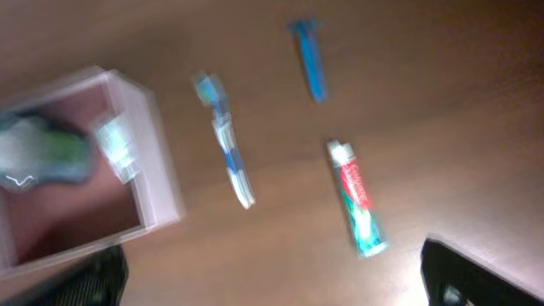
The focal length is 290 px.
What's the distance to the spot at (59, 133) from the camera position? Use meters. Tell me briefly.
From the viewpoint of this photo, the spot at (59, 133) is 0.369 m away.
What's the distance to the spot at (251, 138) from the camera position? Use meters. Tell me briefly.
From the viewpoint of this photo, the spot at (251, 138) is 0.402 m away.
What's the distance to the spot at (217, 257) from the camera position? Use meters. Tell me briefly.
From the viewpoint of this photo, the spot at (217, 257) is 0.399 m away.
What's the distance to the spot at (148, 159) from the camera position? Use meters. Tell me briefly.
From the viewpoint of this photo, the spot at (148, 159) is 0.370 m away.
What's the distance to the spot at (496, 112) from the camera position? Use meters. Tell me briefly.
From the viewpoint of this photo, the spot at (496, 112) is 0.386 m away.
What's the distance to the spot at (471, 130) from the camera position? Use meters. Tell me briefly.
From the viewpoint of this photo, the spot at (471, 130) is 0.387 m away.
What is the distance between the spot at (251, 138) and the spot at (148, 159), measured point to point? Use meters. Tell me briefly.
Straight-line distance, the spot at (251, 138) to the spot at (148, 159): 0.137 m.
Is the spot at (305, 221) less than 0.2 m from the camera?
nope
